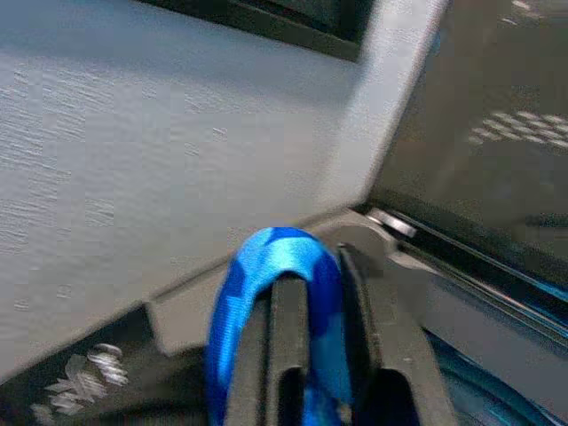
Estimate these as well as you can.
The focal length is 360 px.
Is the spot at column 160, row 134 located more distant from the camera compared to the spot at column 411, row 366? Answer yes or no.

Yes

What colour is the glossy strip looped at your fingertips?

The strip is bright blue.

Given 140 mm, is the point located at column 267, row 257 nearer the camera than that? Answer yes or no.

Yes

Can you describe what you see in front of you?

My dark gripper fingers are holding a shiny, fabric-like strip close to the camera. Behind it are a pale textured wall, a grey surface, and a dark glossy panel with bright reflections on the right. The view is tilted and somewhat blurry.

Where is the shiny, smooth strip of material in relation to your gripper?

Between and around the gripper's fingers

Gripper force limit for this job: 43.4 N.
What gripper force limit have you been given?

The gripper force limit is 43.4 N.

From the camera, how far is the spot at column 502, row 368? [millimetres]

The camera is 328 mm from the spot at column 502, row 368.

